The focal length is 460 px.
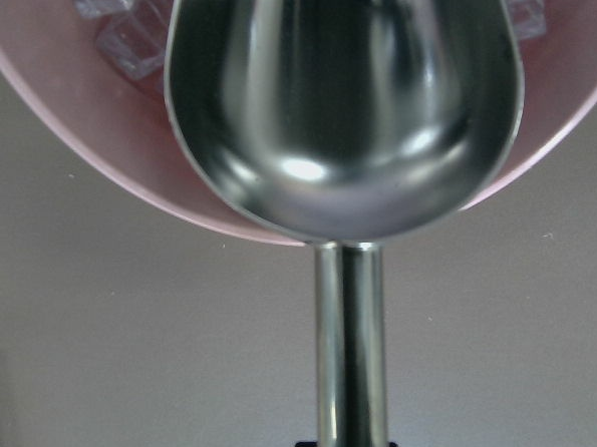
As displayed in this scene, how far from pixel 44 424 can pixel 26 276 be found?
0.09 metres

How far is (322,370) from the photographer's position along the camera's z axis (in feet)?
0.36

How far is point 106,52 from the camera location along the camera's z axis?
0.18 metres

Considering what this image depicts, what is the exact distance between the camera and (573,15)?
0.16 meters

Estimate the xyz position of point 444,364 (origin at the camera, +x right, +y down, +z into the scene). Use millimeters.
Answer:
(83, 80, 262)

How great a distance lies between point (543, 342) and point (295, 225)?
20.1 cm

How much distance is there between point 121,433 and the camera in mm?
266

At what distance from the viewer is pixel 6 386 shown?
25.6 centimetres

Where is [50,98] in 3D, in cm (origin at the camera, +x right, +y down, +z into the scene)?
(-7.8, -4.0, 14.7)

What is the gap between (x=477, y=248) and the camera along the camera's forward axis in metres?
0.24

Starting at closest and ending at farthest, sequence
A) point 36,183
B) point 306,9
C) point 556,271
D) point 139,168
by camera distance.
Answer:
point 306,9
point 139,168
point 36,183
point 556,271

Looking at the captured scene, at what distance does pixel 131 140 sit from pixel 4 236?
4.66 inches

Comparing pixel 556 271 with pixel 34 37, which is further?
pixel 556 271

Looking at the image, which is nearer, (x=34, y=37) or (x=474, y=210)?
(x=34, y=37)

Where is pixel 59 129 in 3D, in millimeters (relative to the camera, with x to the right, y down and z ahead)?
(-74, -29, 144)

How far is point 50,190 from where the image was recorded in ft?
0.75

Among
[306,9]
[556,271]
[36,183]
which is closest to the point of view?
[306,9]

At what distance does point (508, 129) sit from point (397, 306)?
13.8cm

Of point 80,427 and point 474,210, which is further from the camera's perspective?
point 80,427

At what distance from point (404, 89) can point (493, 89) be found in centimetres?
2.6

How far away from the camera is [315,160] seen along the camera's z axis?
5.53 inches

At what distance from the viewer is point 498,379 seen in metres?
0.27

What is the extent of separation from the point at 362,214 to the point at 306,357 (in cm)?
14.5
